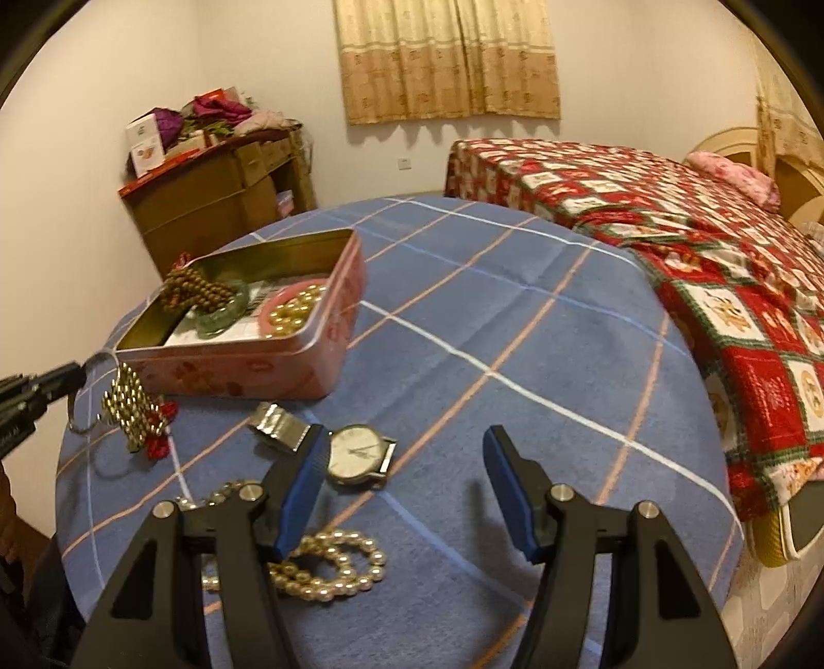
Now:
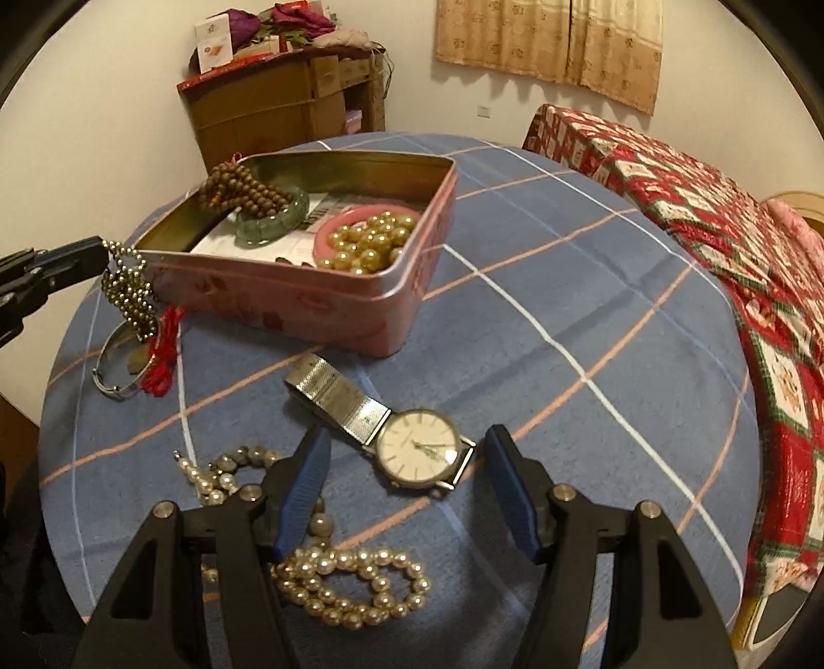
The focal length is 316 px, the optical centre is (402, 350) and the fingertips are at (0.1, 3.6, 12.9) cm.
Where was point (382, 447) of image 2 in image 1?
[327, 459]
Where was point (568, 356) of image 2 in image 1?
[471, 360]
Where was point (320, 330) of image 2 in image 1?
[269, 387]
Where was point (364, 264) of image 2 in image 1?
[294, 330]
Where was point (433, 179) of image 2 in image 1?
[339, 250]
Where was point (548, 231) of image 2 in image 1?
[449, 264]
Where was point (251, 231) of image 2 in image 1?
[207, 324]
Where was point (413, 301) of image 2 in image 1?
[335, 350]
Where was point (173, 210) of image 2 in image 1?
[140, 316]
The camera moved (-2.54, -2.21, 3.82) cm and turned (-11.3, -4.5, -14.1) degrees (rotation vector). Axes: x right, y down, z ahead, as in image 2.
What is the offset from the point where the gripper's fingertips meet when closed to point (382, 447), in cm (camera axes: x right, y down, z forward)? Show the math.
Match in image 1: (327, 459)
Lens distortion: small
With the camera's turn undone = (327, 459) rotated by (11.3, 4.5, 14.1) degrees = (340, 375)
Parallax in y = 375 - 447 = -72 px
Pixels from centre = 375 - 350 = 25 px
Depth = (focal length * move down - pixels from centre * move ahead) / parallax = (316 * (-2.21) - 25 * 3.82) / (-72) = (-698.36 - 95.5) / (-72) = -793.86 / (-72) = 11.0 cm
Right of the camera = (x - centre x) * depth / focal length = (382 - 402) * 11.0 / 316 = -0.7 cm
Down from the camera = (y - centre y) * depth / focal length = (447 - 350) * 11.0 / 316 = 3.4 cm
From the fingertips = (right, down, depth) - fingertips = (-0.7, 3.4, 11.0) - (0.1, 3.6, 12.9) = (-0.8, -0.2, -1.9) cm
If I closed now, would that point be between the fingertips? yes
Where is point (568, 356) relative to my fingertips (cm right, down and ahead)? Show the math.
Match in image 1: (471, 360)
Lens distortion: too large to triangulate
Depth ~ 14.4 cm
Right of the camera ~ 8.4 cm
Down from the camera ~ 0.3 cm
From the fingertips = (right, down, depth) - fingertips = (8.4, 0.3, 14.4) - (0.1, 3.6, 12.9) = (8.3, -3.3, 1.5) cm
If I closed now, would that point be between the fingertips? no
